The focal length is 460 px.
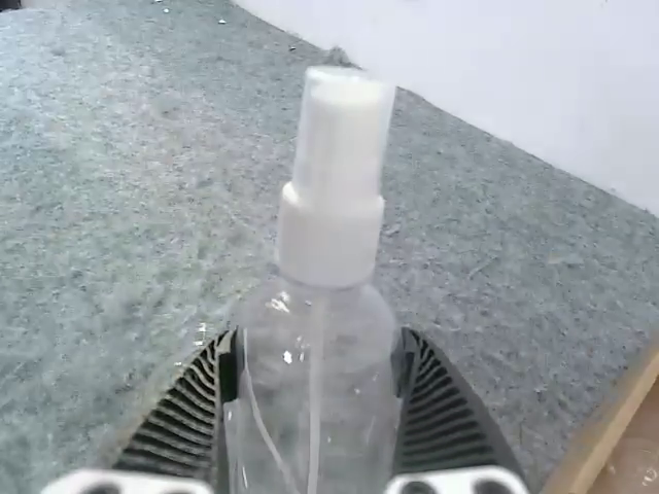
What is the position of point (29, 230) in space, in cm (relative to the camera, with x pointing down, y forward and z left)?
(-1.1, 27.6, 18.4)

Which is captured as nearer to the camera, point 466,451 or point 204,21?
point 466,451

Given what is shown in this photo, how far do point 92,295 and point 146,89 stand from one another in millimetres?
214

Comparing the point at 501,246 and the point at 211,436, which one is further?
the point at 501,246

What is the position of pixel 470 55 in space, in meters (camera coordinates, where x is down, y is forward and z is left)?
(-0.174, 0.421, -0.118)

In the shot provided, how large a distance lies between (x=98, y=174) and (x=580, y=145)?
1.254ft

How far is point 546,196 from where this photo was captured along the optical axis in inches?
15.02

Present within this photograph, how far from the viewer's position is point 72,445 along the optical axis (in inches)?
7.98

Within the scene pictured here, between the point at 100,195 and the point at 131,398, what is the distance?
5.73 inches

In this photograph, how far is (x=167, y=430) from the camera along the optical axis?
86 millimetres

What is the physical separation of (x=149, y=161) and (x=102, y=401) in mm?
177

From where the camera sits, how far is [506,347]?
27.5 cm

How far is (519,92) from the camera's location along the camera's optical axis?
41.0 cm

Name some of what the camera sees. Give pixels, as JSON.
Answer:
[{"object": "clear bottle", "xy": [314, 381]}]

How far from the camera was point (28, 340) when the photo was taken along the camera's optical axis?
0.761 ft

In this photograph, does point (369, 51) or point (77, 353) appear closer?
point (77, 353)

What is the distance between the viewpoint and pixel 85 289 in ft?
0.835

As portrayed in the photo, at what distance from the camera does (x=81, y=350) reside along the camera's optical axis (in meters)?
0.232
